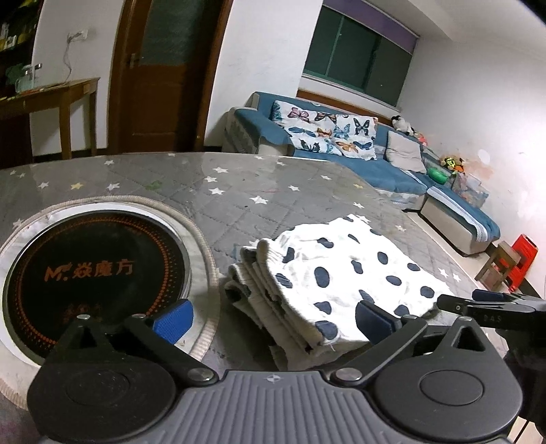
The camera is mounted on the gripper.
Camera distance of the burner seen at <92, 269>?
Close to 8.8 inches.

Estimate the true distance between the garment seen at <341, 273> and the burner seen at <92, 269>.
Straight line: 10.7 inches.

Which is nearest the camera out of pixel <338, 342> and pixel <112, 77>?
The closer one is pixel <338, 342>.

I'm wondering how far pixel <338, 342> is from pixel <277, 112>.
82.0 inches or so.

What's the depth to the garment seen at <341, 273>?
10.3 inches from the camera.

